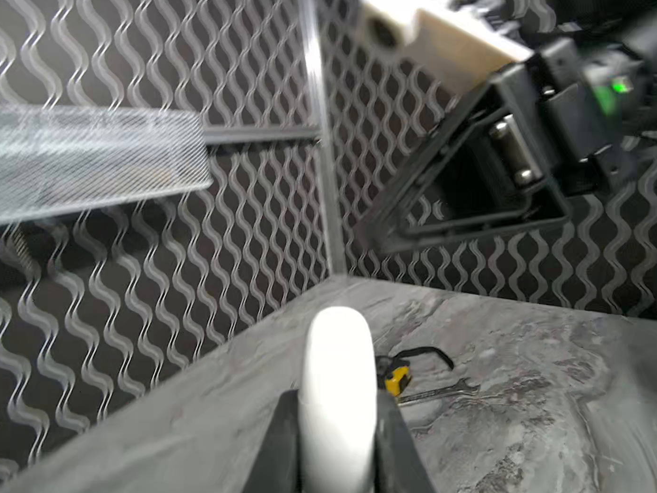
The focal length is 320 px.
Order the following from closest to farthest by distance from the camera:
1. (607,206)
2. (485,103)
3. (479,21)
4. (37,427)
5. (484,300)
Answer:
(485,103) → (479,21) → (37,427) → (607,206) → (484,300)

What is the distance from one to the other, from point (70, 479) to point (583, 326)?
78.9 centimetres

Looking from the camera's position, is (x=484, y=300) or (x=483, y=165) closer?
(x=483, y=165)

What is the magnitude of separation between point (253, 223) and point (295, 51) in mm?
454

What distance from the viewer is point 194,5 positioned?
627 mm

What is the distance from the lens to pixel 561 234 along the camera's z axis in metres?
0.62

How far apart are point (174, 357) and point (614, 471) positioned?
0.67 metres

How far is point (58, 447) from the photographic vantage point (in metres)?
0.48

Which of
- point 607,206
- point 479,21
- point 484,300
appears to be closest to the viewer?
point 479,21

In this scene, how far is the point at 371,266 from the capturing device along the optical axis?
0.95 m

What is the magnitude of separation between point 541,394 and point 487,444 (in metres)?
0.12

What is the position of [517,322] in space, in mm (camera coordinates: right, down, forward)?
(357, 132, 587)

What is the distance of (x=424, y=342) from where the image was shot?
22.55 inches

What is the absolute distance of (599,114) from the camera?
11.9 centimetres

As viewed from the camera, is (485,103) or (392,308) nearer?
(485,103)

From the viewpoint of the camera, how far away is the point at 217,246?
698 millimetres

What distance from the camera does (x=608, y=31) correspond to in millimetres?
157

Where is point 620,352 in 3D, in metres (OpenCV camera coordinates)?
(0.447, 0.152, 0.472)

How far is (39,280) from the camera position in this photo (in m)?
0.48

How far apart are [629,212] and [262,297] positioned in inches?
30.15

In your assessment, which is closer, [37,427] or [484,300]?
[37,427]

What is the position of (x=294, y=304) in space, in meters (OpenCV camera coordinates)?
(-0.084, 0.132, 0.804)

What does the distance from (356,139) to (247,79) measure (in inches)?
12.11
